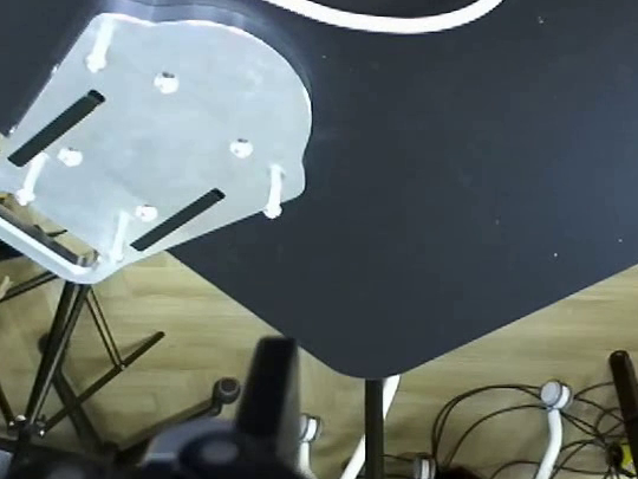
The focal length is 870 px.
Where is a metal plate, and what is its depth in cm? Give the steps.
Position in the image: (193, 134)
Edges: (50, 79), (232, 222)
Size in pixels = sqrt((232 - 50)^2 + (222 - 79)^2) = 231 px
True size ≈ 16.4 cm
Distance = focal length * true size / size in pixels = 870 * 16.4 / 231 = 61.8 cm
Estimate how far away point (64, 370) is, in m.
2.006
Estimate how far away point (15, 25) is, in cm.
55.9
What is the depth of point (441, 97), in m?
0.606
